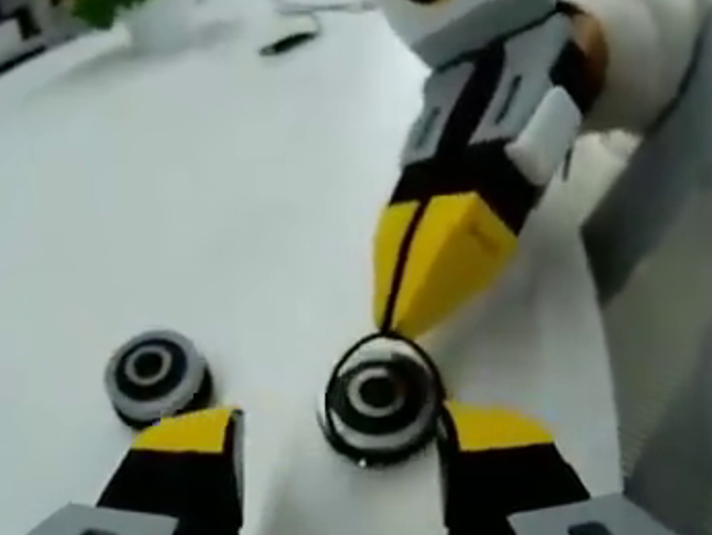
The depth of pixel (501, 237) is 13.5 cm.
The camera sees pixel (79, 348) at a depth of 18.2 cm.
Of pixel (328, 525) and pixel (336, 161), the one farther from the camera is pixel (336, 161).
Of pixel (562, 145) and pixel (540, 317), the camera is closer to pixel (562, 145).
